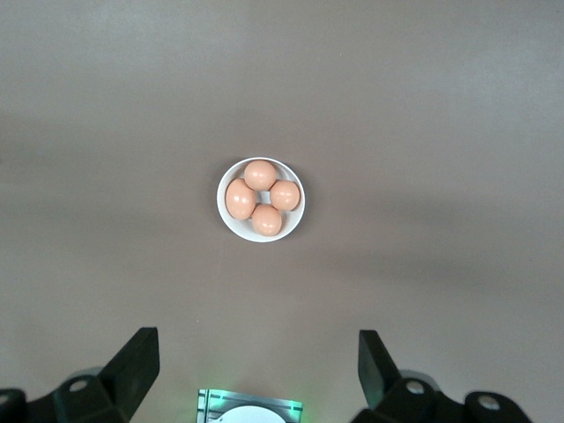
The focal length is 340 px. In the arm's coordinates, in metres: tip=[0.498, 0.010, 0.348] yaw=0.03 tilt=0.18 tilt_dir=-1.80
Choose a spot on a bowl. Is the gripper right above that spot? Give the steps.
Bowl: pixel (261, 235)
Where the gripper would land: (284, 191)
Error right in the image ≈ -0.034 m
Error up in the image ≈ -0.067 m
Image right, in the arm's axes = (cos(yaw), sin(yaw)) = (cos(0.03), sin(0.03)) = (1.000, 0.030)
Image up, in the arm's axes = (-sin(yaw), cos(yaw)) = (-0.030, 1.000)
Move = error right × image right + error up × image up = -0.034 × (1.000, 0.030) + (-0.067) × (-0.030, 1.000) = (-0.032, -0.068) m
New position = tip + move = (0.498, 0.010) + (-0.032, -0.068) = (0.466, -0.058) m
Length of the move = √((-0.032)² + (-0.068)²) = 0.075 m
Lined up (within 0.02 m)? 0.075 ≥ 0.02, so no
